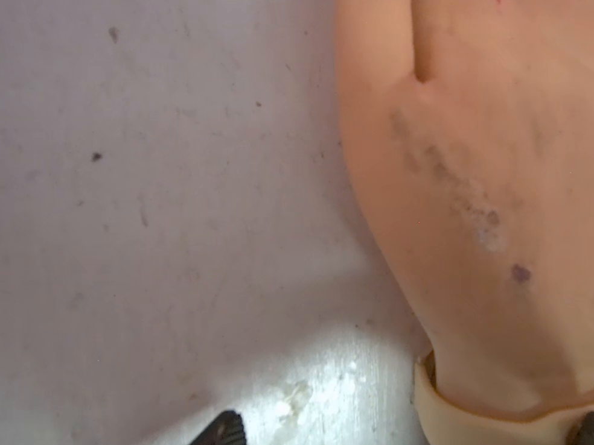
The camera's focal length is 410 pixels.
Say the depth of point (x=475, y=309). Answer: 8.7 cm
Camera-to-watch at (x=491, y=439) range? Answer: 9.4 cm
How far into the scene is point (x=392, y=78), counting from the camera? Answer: 8.1 cm
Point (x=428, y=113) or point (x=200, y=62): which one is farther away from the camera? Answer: point (x=200, y=62)
